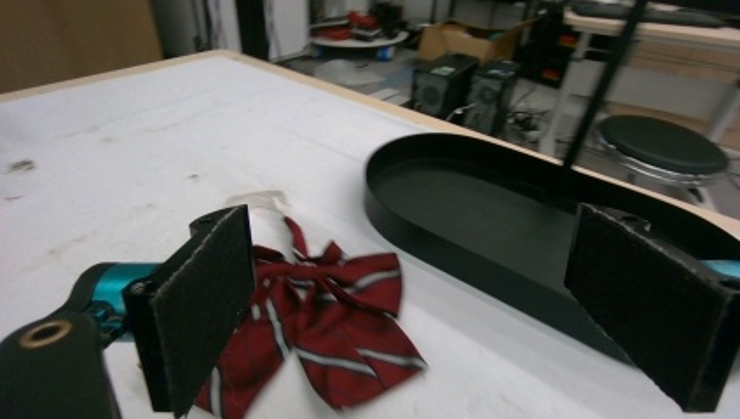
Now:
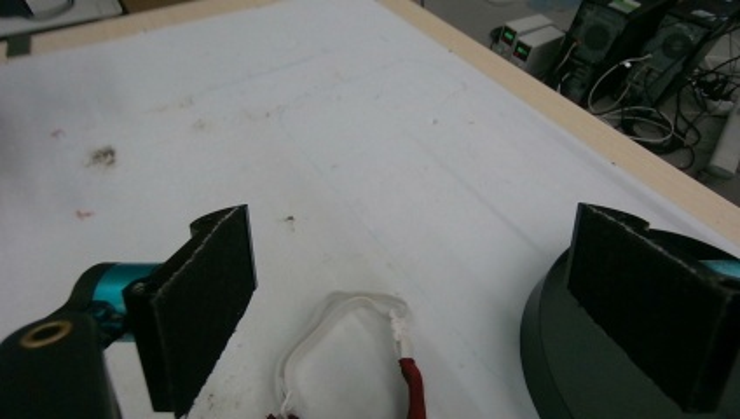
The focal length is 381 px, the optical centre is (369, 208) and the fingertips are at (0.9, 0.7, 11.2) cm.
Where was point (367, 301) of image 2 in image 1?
[257, 198]
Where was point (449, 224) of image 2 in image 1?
[310, 162]
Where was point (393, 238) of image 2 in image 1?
[272, 173]
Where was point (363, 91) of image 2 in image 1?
[239, 108]
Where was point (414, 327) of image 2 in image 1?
[291, 208]
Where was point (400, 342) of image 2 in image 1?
[282, 211]
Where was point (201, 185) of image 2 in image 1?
[116, 170]
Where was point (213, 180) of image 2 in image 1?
[126, 166]
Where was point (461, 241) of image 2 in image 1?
[319, 169]
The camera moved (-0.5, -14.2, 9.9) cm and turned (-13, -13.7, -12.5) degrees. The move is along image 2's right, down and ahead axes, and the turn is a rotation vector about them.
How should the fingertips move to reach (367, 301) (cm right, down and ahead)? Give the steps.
Same point in image 1: (257, 198)
Lens distortion: small
Corrected for the turn = (257, 198) rotated by (13, 13.7, 12.5) degrees = (363, 97)
Disparity in y = 97 - 301 = -204 px
Pixels from centre = 97 - 208 = -111 px
Depth = (focal length * move down - pixels from centre * move ahead) / disparity = (381 * (-14.2) - (-111) * 9.9) / (-204) = (-5410.2 - (-1098.9)) / (-204) = -4311.3 / (-204) = 21.1 cm
Right of the camera = (x - centre x) * depth / focal length = (367 - 369) * 21.1 / 381 = -0.1 cm
Down from the camera = (y - centre y) * depth / focal length = (301 - 208) * 21.1 / 381 = 5.2 cm
From the fingertips = (right, down, depth) - fingertips = (-0.1, 5.2, 21.1) - (0.9, 0.7, 11.2) = (-1.0, 4.5, 9.9) cm
Would closing now pinch that exact spot? no
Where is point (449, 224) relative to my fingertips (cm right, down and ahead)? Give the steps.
Same point in image 1: (310, 162)
Lens distortion: small
Corrected for the turn = (310, 162) rotated by (13, 13.7, 12.5) degrees = (422, 69)
Disparity in y = 69 - 224 = -155 px
Pixels from centre = 69 - 208 = -139 px
Depth = (focal length * move down - pixels from centre * move ahead) / disparity = (381 * (-14.2) - (-139) * 9.9) / (-155) = (-5410.2 - (-1376.1)) / (-155) = -4034.1 / (-155) = 26.0 cm
Right of the camera = (x - centre x) * depth / focal length = (449 - 369) * 26.0 / 381 = 5.5 cm
Down from the camera = (y - centre y) * depth / focal length = (224 - 208) * 26.0 / 381 = 1.1 cm
From the fingertips = (right, down, depth) - fingertips = (5.5, 1.1, 26.0) - (0.9, 0.7, 11.2) = (4.6, 0.4, 14.8) cm
Would closing now pinch that exact spot? no
